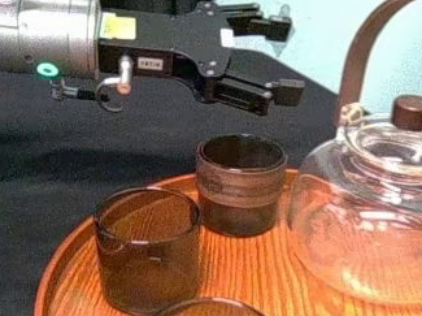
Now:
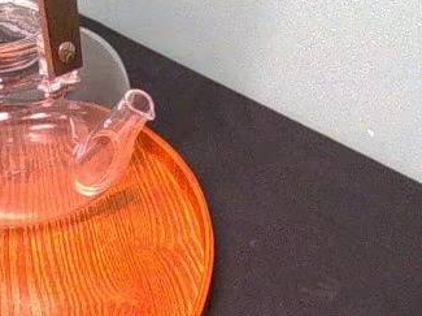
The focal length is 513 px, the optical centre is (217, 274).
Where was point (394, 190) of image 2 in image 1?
out of view
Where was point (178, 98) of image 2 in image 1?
out of view
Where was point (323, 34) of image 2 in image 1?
out of view
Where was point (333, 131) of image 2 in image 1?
out of view
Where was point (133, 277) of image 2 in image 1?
out of view
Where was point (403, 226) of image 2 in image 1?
out of view
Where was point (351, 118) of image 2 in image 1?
out of view
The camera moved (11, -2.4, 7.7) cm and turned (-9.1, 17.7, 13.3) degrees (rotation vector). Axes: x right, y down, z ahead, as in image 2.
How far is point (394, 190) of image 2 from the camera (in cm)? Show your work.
Match in image 1: out of view, so can't triangulate
Depth ≈ 34.9 cm
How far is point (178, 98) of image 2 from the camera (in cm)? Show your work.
Match in image 1: out of view, so can't triangulate
Depth ≈ 42.5 cm
